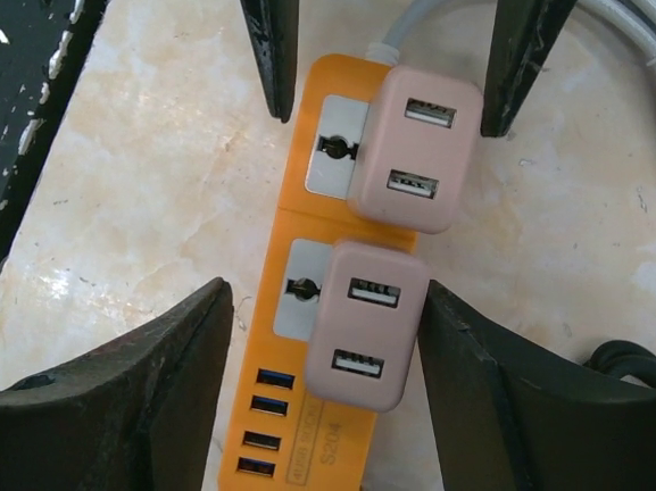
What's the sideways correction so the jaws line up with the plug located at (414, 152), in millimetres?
right: 22
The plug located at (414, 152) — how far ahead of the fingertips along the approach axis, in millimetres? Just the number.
10
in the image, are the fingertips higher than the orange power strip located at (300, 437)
yep
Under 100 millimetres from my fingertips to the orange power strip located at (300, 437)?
yep
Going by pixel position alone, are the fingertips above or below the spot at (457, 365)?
above
